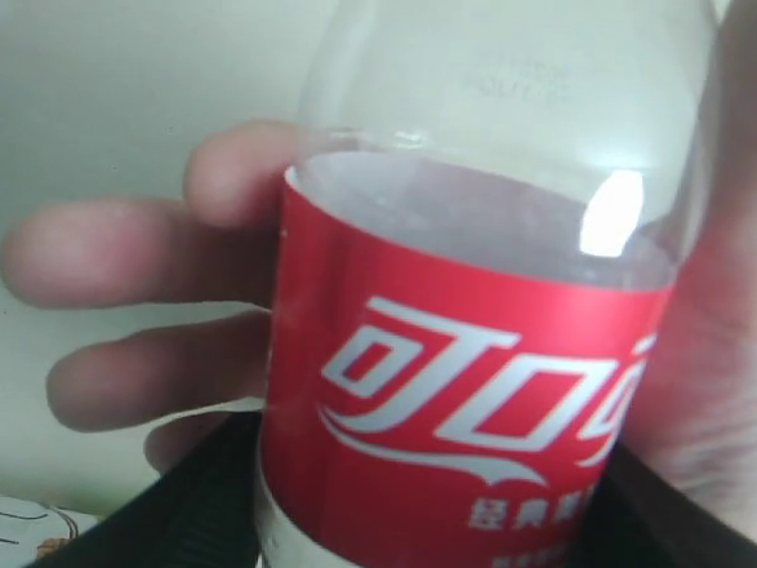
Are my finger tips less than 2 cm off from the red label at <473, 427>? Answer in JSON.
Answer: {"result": false}
